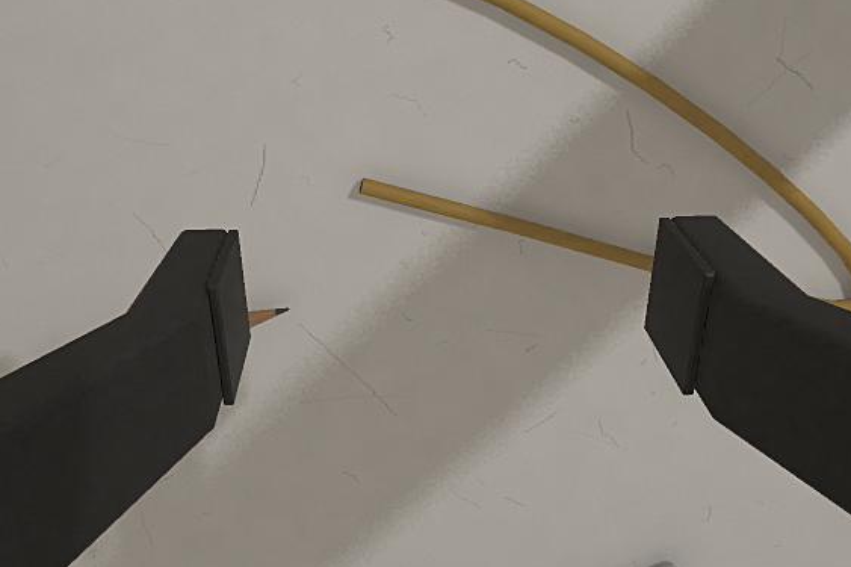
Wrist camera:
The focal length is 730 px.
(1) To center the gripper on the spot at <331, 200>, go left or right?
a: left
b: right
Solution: a
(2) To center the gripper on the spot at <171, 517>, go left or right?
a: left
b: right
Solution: a
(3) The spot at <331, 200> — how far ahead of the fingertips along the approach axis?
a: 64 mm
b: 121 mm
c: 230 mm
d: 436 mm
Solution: b
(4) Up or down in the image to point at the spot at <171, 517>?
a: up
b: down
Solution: b
